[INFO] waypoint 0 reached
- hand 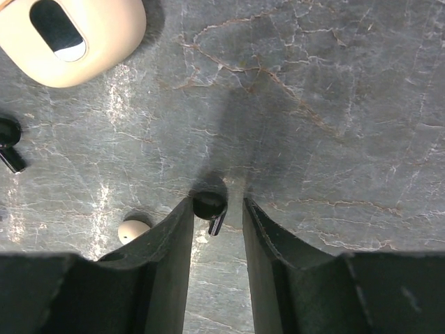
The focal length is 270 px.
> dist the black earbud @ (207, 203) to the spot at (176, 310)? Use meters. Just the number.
0.066
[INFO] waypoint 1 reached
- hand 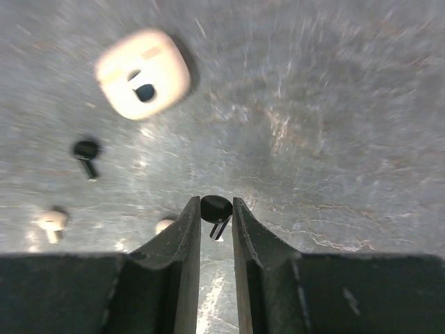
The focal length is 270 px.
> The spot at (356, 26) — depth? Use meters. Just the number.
0.160
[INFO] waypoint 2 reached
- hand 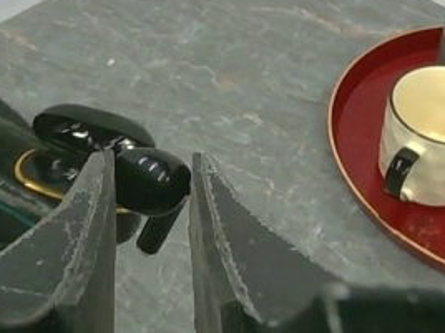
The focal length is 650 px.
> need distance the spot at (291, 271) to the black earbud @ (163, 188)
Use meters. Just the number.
0.054
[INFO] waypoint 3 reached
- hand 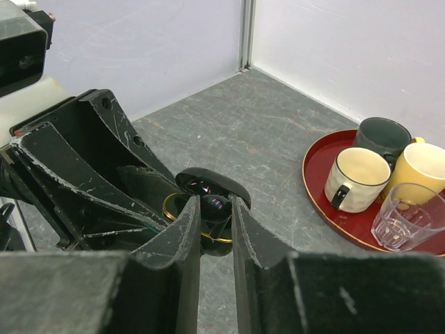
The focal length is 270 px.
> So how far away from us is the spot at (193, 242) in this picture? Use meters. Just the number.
0.087
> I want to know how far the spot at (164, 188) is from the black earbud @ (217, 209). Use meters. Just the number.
0.064
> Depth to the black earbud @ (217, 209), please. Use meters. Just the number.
0.142
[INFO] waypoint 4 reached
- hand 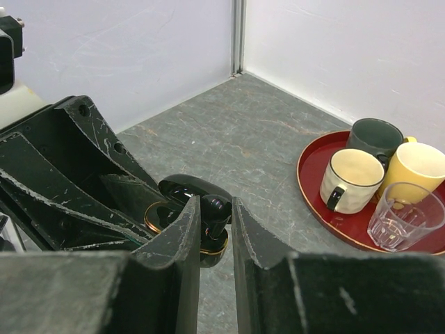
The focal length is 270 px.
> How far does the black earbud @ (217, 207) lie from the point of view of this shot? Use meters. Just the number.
0.144
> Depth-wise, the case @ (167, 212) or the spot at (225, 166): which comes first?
case @ (167, 212)
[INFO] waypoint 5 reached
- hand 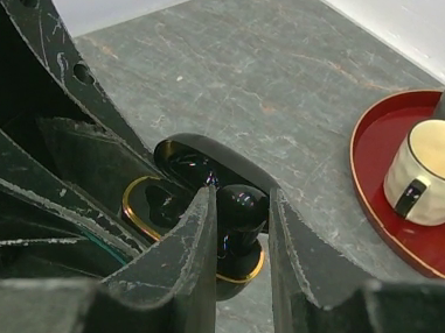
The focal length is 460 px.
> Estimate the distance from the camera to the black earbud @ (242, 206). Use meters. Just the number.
0.142
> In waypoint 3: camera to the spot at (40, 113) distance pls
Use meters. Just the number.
0.166
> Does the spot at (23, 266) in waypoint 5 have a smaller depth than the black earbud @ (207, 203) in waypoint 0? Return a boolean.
false
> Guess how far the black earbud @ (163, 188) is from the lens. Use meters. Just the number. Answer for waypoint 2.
0.136
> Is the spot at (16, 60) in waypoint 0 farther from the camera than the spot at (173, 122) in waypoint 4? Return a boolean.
false
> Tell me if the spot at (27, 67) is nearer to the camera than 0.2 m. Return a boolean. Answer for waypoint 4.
false
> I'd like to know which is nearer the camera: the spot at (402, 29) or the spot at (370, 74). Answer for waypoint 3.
spot at (402, 29)
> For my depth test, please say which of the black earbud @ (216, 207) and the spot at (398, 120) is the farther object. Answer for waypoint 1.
spot at (398, 120)
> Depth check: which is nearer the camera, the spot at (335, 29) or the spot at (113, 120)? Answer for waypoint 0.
spot at (335, 29)
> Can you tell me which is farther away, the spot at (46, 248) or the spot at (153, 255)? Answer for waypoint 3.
spot at (46, 248)
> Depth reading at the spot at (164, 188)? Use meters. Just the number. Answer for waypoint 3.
0.193
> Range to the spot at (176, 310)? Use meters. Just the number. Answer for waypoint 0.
0.087
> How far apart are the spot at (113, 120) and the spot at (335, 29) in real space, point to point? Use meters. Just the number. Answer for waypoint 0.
0.104
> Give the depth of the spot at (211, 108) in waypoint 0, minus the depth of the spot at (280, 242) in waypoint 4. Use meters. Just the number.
0.038
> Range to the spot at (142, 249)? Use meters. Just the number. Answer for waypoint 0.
0.082
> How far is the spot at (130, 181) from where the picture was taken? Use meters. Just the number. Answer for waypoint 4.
0.183
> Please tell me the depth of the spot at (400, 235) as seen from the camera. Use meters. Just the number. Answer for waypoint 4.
0.396
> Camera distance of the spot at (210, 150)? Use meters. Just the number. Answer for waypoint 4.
0.612
